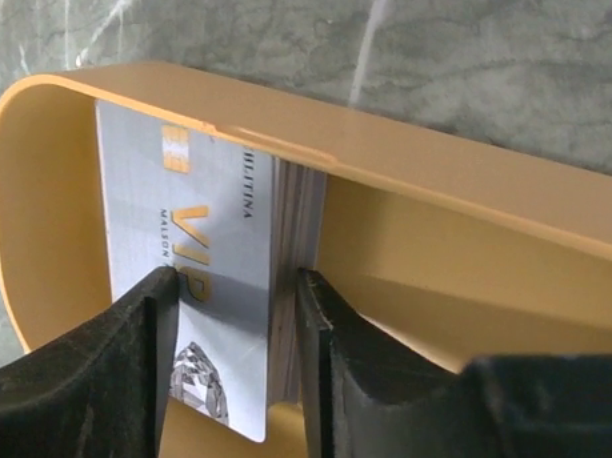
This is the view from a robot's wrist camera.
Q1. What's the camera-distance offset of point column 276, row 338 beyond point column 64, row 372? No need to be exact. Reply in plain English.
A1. 6 cm, approximately.

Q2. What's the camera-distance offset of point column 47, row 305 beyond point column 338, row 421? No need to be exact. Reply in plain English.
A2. 10 cm, approximately.

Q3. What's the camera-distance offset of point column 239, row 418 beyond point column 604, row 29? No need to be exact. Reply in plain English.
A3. 4 cm, approximately.

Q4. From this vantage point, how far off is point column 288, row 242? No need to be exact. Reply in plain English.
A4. Somewhere near 13 cm.

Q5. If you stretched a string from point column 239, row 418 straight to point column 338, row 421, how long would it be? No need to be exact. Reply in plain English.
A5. Somewhere around 8 cm.

